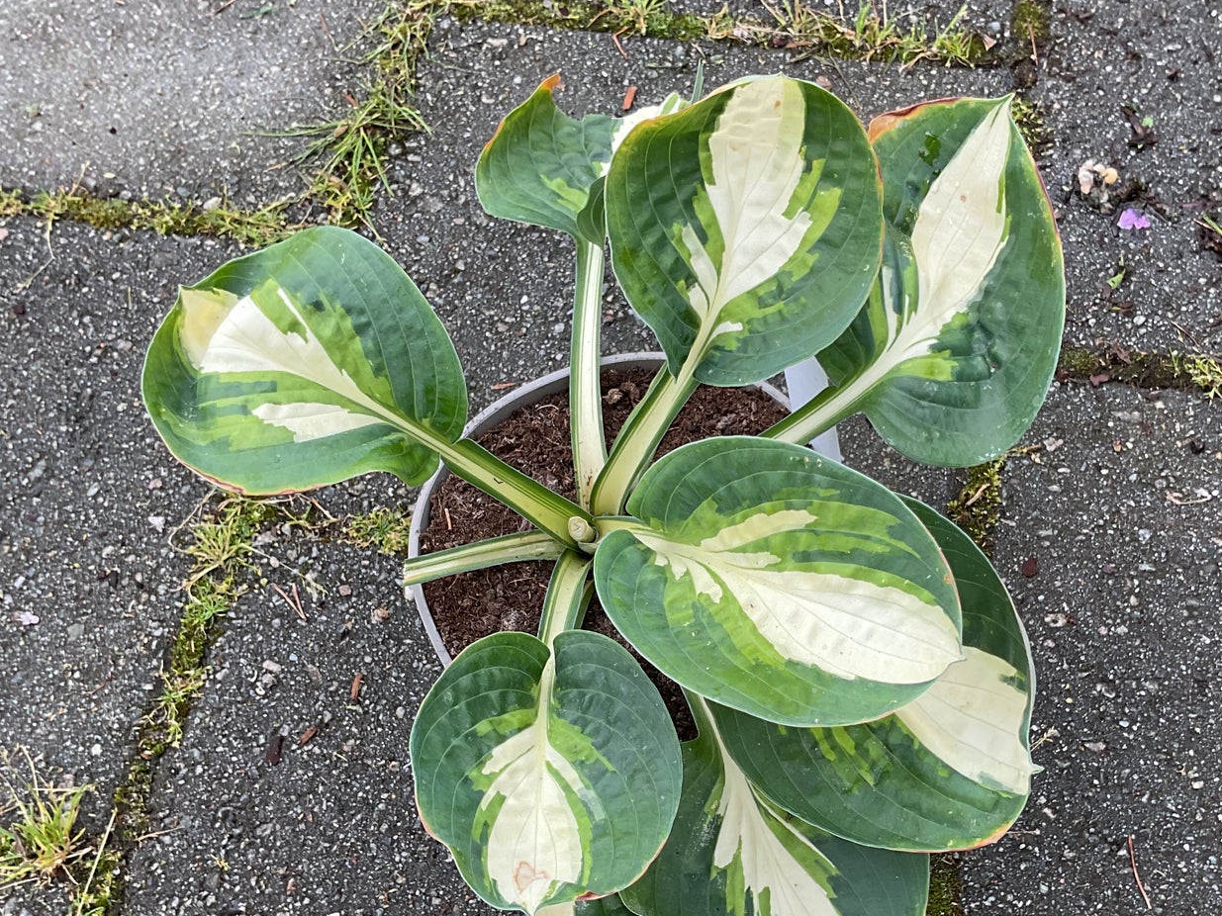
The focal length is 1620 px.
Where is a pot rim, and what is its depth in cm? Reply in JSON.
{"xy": [494, 419], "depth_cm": 64.3}
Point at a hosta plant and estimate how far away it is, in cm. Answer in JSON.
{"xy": [701, 535], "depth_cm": 50.7}
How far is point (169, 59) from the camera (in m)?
0.814
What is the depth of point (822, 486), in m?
0.483
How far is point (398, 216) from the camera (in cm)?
77.8
